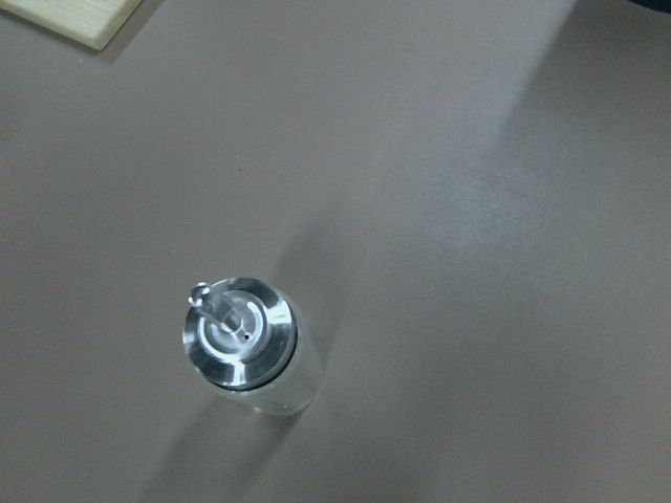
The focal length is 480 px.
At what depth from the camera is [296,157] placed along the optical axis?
438 mm

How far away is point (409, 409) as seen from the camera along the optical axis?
0.366 metres

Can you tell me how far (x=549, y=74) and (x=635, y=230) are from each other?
0.540ft

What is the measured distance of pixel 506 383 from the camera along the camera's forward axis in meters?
0.370

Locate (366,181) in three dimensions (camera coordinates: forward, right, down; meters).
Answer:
(0.428, 0.026, -0.060)

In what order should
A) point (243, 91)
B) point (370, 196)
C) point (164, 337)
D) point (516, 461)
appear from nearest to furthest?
point (516, 461) < point (164, 337) < point (370, 196) < point (243, 91)

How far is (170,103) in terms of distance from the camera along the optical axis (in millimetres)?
461

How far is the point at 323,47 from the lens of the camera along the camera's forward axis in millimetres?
475

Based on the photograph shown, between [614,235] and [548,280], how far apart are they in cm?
7.1

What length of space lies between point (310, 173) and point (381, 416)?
0.699 ft

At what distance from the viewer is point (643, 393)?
0.364 m

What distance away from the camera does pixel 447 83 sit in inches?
18.00

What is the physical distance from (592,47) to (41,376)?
0.570 metres

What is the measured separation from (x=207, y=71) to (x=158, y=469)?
1.165 feet

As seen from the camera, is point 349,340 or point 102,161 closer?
point 349,340

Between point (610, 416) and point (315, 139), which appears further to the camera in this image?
point (315, 139)

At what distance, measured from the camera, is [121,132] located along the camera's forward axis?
45.3 cm

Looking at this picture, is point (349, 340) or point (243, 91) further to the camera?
point (243, 91)

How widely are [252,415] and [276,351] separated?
0.569ft

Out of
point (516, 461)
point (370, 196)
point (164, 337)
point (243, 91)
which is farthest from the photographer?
point (243, 91)

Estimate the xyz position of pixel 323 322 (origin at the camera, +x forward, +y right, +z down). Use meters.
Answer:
(0.390, -0.011, 0.058)

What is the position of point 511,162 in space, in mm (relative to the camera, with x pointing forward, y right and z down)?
(429, 154, -77)

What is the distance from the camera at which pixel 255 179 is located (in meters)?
0.433
